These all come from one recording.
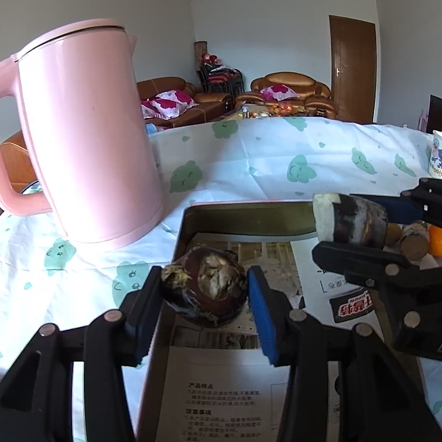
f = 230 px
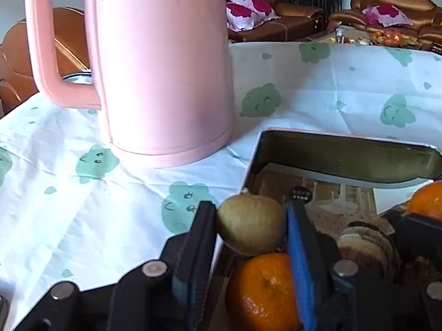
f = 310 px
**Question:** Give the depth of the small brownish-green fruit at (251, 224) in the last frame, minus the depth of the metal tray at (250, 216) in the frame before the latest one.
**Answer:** -10 cm

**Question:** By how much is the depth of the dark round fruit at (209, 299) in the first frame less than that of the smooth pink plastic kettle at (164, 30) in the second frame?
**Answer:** 13 cm

